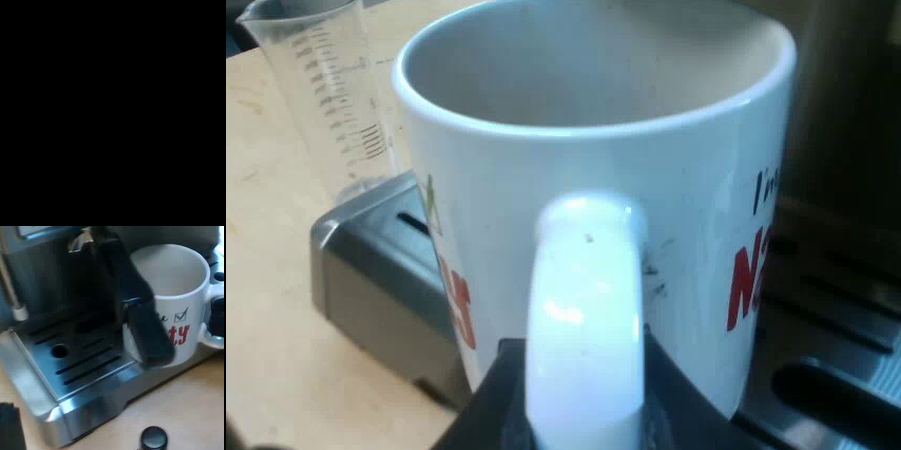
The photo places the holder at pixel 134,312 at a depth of 29 cm.
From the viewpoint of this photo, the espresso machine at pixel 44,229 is 29 cm away.
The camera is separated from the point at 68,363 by 44 cm.
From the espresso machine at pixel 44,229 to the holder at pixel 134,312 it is 8 cm.
